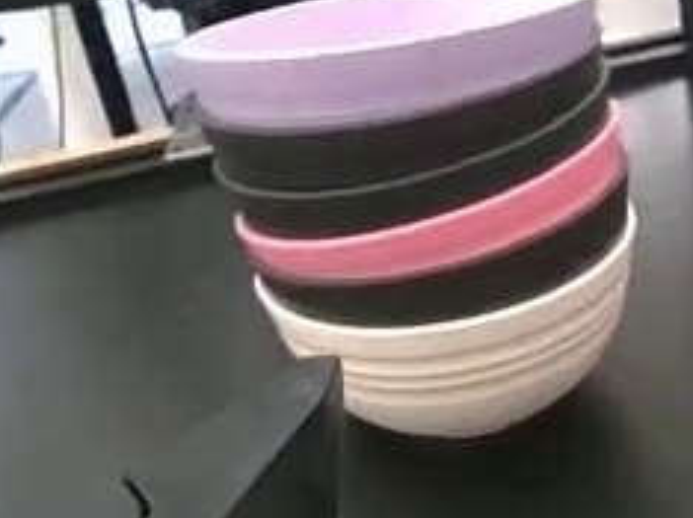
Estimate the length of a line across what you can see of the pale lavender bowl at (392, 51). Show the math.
Physical size ≈ 13.3 cm
Edges: (193, 87), (596, 19)
Size in the image = √((596 − 193)² + (87 − 19)²) = 409 px
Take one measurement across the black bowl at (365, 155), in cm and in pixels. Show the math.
Physical size ≈ 12.3 cm
Edges: (215, 161), (581, 103)
Size in the image = √((581 − 215)² + (161 − 103)²) = 371 px
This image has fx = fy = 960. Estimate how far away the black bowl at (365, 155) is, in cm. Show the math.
Depth = focal length × physical size / size in the image = 960 × 12.3 / 371 = 31.8 cm
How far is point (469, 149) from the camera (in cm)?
29.4
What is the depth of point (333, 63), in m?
0.280
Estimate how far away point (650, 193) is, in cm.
57.0
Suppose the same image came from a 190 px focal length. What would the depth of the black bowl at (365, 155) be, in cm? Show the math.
Depth = focal length × physical size / size in the image = 190 × 12.3 / 371 = 6.3 cm
